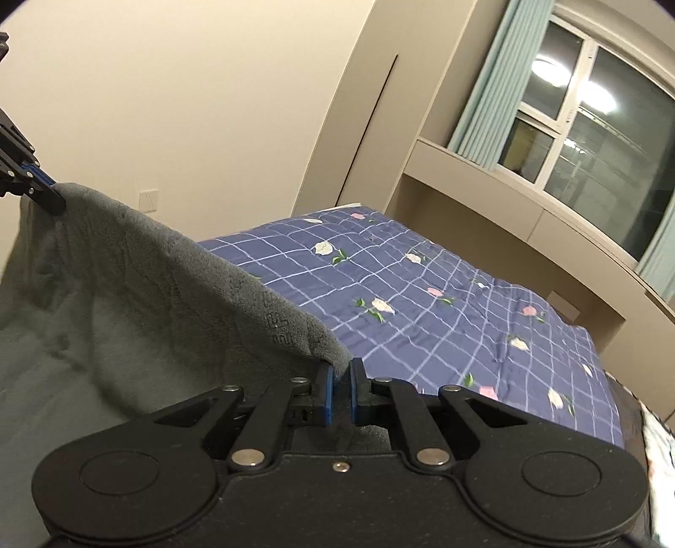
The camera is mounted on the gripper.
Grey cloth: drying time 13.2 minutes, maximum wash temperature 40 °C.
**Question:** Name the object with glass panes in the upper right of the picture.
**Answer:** a window

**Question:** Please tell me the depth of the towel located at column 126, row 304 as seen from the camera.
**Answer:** 16.6 centimeters.

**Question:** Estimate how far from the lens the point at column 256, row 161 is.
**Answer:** 142.3 centimeters.

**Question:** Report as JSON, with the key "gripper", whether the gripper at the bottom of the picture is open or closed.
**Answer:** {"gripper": "closed"}

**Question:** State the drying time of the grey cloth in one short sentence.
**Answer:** The grey cloth's drying time is 13.2 minutes.

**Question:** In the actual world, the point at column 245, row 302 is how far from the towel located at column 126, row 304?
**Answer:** 9.7 centimeters.

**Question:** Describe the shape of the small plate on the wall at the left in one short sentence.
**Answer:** The small wall plate is square.

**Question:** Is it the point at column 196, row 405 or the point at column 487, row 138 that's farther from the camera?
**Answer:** The point at column 487, row 138.

